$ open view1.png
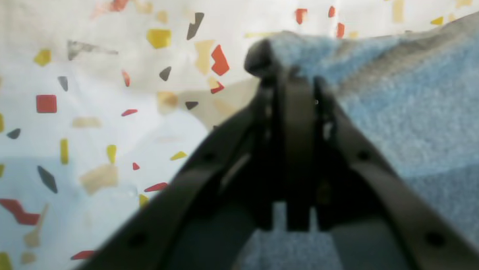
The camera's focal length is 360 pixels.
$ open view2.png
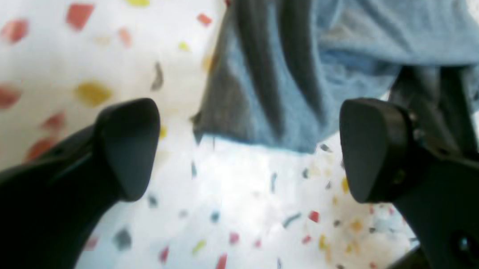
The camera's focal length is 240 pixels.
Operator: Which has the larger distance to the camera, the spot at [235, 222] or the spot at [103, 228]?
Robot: spot at [235, 222]
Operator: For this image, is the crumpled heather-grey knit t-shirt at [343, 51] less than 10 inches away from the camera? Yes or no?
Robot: Yes
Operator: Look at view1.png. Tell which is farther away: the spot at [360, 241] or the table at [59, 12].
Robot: table at [59, 12]
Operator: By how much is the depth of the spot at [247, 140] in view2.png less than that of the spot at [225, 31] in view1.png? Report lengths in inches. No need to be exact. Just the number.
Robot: 2
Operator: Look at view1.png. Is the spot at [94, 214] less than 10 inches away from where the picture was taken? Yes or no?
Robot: Yes
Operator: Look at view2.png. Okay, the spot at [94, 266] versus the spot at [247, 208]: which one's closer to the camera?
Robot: spot at [94, 266]
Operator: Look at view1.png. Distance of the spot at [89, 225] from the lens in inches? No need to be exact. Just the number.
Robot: 8
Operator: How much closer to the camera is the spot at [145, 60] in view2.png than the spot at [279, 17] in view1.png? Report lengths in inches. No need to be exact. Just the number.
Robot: 3
